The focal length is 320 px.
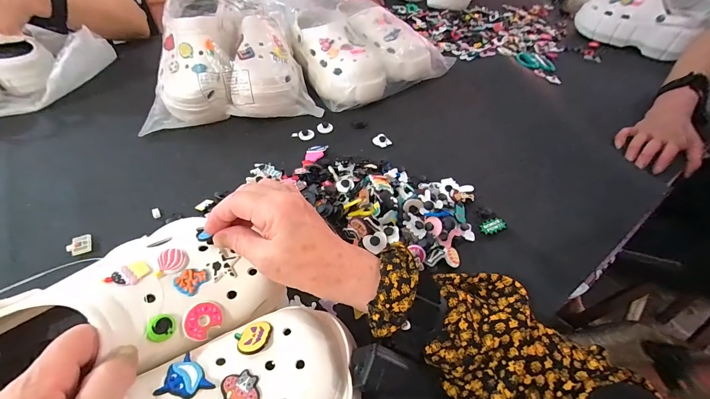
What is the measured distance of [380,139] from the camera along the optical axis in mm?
535

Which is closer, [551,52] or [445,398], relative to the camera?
[445,398]

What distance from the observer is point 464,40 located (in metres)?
0.831

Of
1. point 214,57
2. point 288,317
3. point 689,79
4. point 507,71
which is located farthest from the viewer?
point 507,71

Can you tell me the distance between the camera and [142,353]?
0.716ft

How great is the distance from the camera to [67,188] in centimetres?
43.6

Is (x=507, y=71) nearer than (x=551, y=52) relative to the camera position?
Yes

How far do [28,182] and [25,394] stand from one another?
0.426 m

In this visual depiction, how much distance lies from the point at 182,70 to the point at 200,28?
7.2 cm

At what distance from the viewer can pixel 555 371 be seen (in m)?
0.245

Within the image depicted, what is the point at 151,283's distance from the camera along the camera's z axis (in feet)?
0.797

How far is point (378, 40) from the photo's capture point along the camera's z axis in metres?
0.646

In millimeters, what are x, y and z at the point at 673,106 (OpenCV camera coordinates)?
(572, -167, 571)

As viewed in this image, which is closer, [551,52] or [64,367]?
[64,367]

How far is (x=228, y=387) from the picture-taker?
8.36 inches

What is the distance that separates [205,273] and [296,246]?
0.088 metres

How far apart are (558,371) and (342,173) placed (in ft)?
1.065

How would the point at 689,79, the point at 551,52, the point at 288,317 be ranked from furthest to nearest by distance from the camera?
the point at 551,52, the point at 689,79, the point at 288,317

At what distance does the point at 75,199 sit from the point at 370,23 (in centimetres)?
58.4

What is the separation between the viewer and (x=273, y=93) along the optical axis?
0.527 meters

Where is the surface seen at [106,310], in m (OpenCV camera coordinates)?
(-0.166, 0.074, 0.213)

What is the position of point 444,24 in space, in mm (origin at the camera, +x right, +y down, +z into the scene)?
(255, -497, 904)

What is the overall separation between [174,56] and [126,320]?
46.5 centimetres
